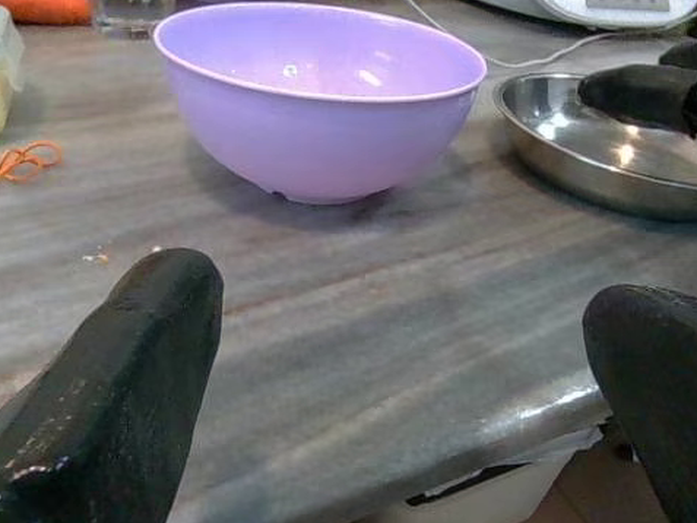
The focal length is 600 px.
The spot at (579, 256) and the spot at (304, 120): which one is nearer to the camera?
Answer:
Should be the spot at (304, 120).
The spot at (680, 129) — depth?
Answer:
265 millimetres or so.
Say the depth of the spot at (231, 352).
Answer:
It's 193 millimetres away.
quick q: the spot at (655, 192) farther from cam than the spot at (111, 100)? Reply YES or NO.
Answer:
NO
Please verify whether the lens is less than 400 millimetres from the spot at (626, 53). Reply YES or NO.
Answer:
NO
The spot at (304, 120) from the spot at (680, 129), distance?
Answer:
approx 178 millimetres
